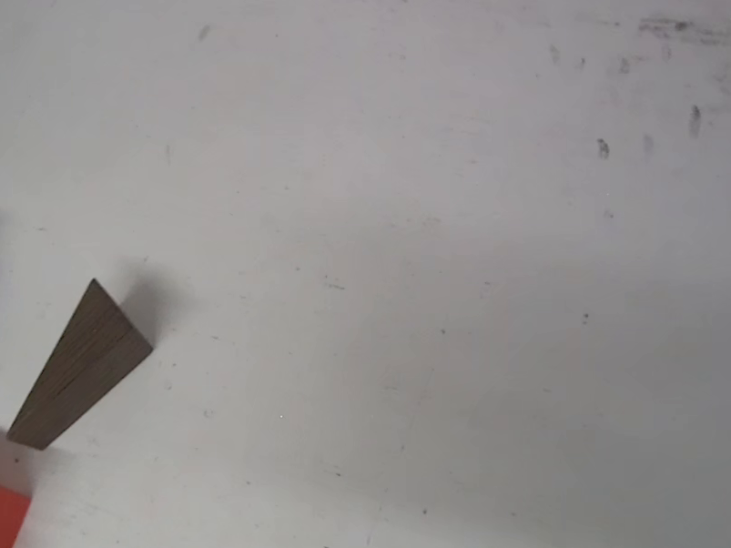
* **greater camera distance (the point at 277,257, the point at 247,16):** The point at 247,16.
* **dist the point at 233,166 to the point at 614,332:** 0.172 m.
* **the point at 233,166 depth (from camera):** 0.282 m.
* **distance camera to the point at 116,385:** 0.237 m.
